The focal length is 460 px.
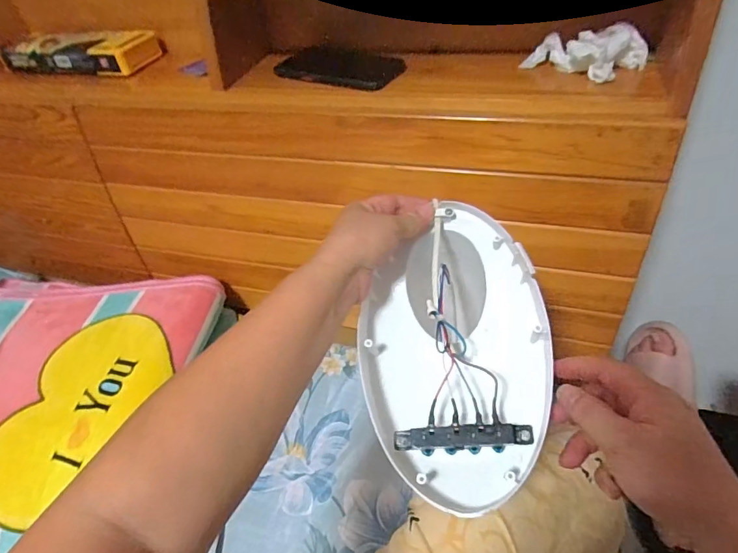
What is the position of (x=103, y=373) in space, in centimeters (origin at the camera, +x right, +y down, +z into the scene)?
(-34.9, 12.7, 61.1)

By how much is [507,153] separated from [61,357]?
0.636m

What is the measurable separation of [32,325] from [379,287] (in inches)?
23.21

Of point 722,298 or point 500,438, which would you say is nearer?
point 500,438

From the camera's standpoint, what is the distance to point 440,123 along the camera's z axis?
500mm

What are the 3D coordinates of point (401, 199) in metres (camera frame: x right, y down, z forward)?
(0.028, -0.068, 0.409)

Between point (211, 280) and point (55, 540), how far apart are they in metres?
0.528

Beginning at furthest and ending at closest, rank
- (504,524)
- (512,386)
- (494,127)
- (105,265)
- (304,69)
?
(105,265) → (304,69) → (494,127) → (504,524) → (512,386)

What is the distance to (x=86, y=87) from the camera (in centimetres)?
66.7

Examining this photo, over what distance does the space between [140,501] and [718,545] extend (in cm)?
28.9

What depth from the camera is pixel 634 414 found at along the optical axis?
0.279 metres

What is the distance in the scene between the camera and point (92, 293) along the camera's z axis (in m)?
0.733

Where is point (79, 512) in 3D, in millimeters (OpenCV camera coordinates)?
(-138, 112, 221)

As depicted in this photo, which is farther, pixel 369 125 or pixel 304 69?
pixel 304 69

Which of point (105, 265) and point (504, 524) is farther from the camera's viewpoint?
point (105, 265)

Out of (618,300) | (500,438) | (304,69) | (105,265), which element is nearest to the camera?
(500,438)

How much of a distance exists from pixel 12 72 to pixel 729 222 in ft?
3.672

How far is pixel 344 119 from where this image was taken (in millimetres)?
518

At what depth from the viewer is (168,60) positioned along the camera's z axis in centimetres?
72.2

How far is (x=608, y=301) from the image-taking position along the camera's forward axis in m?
0.556

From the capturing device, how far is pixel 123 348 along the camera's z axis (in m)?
0.627

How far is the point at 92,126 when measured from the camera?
2.186 feet

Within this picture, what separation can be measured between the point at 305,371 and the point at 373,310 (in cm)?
10.4
